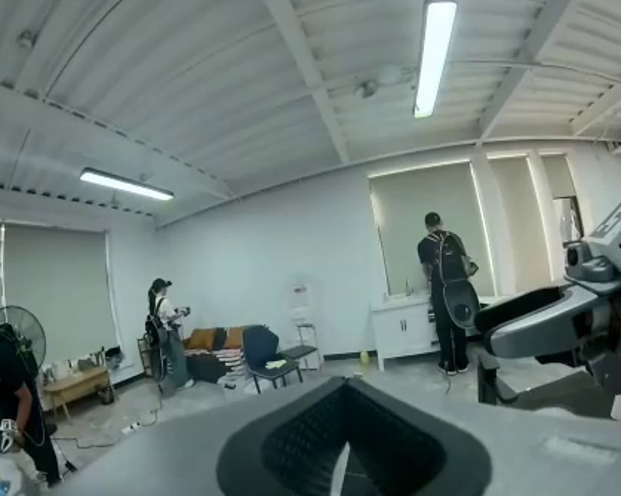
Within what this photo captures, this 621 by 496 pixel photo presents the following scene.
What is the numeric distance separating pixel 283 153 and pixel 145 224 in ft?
9.656

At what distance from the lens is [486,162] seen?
242.5 cm

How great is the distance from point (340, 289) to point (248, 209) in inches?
73.05

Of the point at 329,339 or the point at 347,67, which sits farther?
the point at 329,339

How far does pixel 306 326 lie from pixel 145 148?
265.8cm

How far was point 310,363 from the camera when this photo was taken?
2599mm

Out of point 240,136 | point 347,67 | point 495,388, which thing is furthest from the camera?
point 240,136

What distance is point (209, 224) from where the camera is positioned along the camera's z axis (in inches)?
143.44

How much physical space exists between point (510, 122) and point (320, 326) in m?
3.803

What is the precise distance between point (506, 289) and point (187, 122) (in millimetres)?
4093

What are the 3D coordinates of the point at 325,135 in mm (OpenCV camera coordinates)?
(151, -1340, 2522)

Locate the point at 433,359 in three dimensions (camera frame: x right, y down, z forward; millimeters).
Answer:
(1381, 1266, 2114)

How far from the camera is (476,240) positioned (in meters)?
2.487

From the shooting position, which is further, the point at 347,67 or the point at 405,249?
the point at 405,249

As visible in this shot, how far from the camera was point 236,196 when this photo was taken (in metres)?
3.332

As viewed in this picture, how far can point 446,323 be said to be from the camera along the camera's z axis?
182.8 cm

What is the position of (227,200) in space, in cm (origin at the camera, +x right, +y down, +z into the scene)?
(-131.6, -75.5, 348.2)

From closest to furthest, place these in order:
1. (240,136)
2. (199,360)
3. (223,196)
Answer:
(240,136), (199,360), (223,196)

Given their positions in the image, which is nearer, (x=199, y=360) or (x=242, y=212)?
(x=199, y=360)

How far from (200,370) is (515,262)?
458.4 centimetres

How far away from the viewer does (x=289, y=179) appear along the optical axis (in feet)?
10.117

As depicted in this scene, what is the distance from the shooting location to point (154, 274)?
3.767m

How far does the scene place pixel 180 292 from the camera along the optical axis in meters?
3.715
